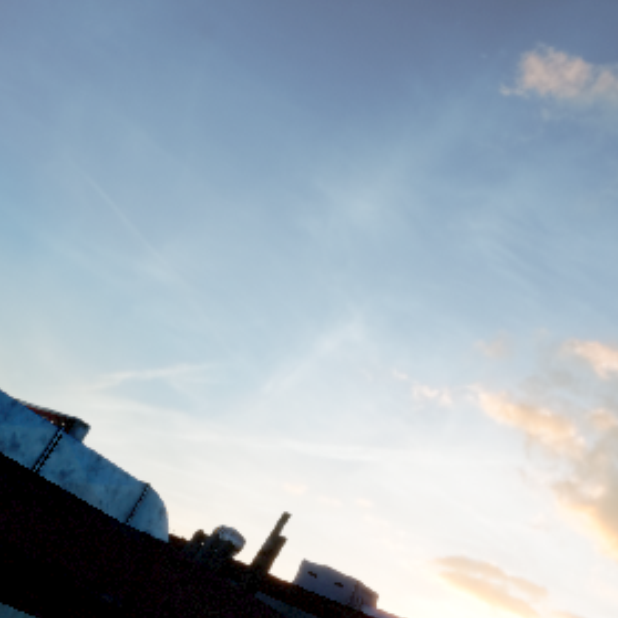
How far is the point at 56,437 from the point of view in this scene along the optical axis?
5.49m

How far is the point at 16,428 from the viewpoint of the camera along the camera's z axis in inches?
208

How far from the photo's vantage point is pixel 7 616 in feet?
6.42

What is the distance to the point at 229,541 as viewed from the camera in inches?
477

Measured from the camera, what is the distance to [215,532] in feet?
44.7
